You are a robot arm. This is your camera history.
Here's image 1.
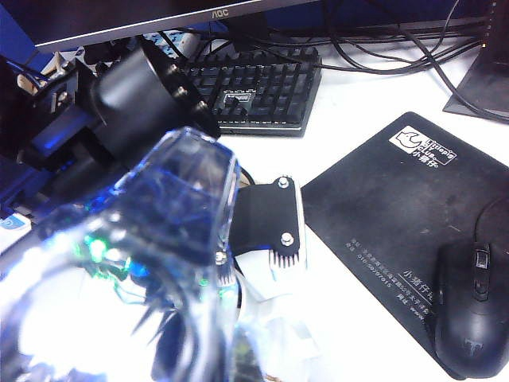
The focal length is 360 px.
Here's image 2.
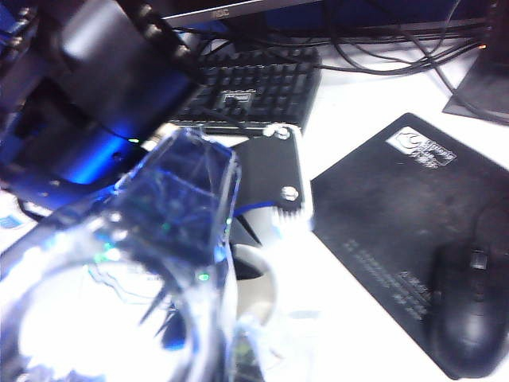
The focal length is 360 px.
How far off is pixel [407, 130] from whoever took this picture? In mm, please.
464 mm.
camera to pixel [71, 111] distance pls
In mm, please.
It's about 158 mm away.
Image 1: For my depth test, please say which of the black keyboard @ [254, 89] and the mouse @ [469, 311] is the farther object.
The black keyboard, I'd say.
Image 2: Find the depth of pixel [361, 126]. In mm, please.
Close to 488 mm.
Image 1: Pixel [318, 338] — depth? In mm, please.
Roughly 351 mm from the viewpoint.
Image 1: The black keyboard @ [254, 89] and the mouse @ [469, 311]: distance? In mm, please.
Around 375 mm, point to point.
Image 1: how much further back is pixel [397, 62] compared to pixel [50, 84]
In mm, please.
Looks like 355 mm.
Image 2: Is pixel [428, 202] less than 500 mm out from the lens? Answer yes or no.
Yes.
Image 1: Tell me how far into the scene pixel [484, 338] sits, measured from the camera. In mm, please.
The depth is 288 mm.
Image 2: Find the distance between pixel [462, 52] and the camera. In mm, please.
Approximately 507 mm.
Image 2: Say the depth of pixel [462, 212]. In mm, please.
Depth: 383 mm.
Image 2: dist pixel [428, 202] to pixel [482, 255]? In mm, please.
Around 87 mm, point to point.
